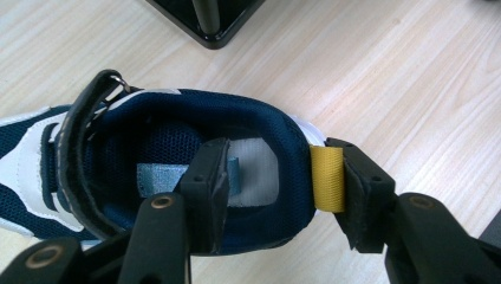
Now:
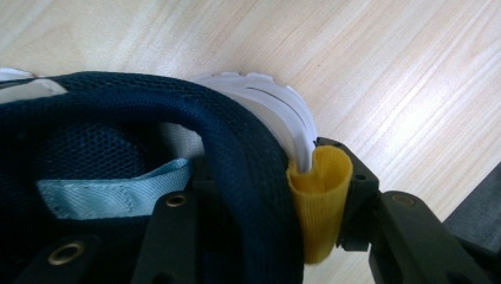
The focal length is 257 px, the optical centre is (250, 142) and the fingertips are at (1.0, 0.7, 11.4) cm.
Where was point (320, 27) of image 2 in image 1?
[332, 85]
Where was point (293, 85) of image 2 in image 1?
[313, 124]
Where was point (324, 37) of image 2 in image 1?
[335, 91]
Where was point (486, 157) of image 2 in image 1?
[492, 194]
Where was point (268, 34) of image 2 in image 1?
[294, 89]
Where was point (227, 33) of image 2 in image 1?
[264, 88]
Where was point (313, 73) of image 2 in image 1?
[328, 117]
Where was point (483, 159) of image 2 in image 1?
[490, 195]
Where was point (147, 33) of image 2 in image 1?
[209, 86]
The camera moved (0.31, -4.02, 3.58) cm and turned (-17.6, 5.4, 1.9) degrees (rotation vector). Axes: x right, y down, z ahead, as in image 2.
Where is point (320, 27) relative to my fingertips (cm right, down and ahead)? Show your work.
Same point in image 1: (332, 85)
Lens distortion: small
Corrected for the turn = (332, 85) rotated by (17.6, -5.4, -1.9) degrees = (311, -7)
Shift in y = -7 − 27 = -34 px
Pixels from centre = -7 − 142 = -149 px
Depth = (focal length × move down − pixels from centre × move ahead) ÷ shift = (257 × (-4.02) − (-149) × 3.58) ÷ (-34) = (-1033.14 − (-533.42)) ÷ (-34) = -499.72 ÷ (-34) = 14.7 cm
Right of the camera = (x − centre x) × depth ÷ focal length = (320 − 250) × 14.7 ÷ 257 = 4.0 cm
Down from the camera = (y − centre y) × depth ÷ focal length = (27 − 142) × 14.7 ÷ 257 = -6.6 cm
Offset = (right, down, depth) − fingertips = (4.0, -6.6, 14.7) − (1.0, 0.7, 11.4) = (3.0, -7.3, 3.3) cm
If I closed now, would that point be between the fingertips? no
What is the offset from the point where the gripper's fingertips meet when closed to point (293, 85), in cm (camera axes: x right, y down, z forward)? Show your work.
Same point in image 1: (313, 124)
Lens distortion: small
Corrected for the turn = (313, 124) rotated by (17.6, -5.4, -1.9) degrees = (289, 39)
Shift in y = 39 − 85 = -46 px
Pixels from centre = 39 − 142 = -103 px
Depth = (focal length × move down − pixels from centre × move ahead) ÷ shift = (257 × (-4.02) − (-103) × 3.58) ÷ (-46) = (-1033.14 − (-368.74)) ÷ (-46) = -664.4 ÷ (-46) = 14.4 cm
Right of the camera = (x − centre x) × depth ÷ focal length = (293 − 250) × 14.4 ÷ 257 = 2.4 cm
Down from the camera = (y − centre y) × depth ÷ focal length = (85 − 142) × 14.4 ÷ 257 = -3.2 cm
Offset = (right, down, depth) − fingertips = (2.4, -3.2, 14.4) − (1.0, 0.7, 11.4) = (1.4, -3.9, 3.0) cm
If I closed now, would that point be between the fingertips? no
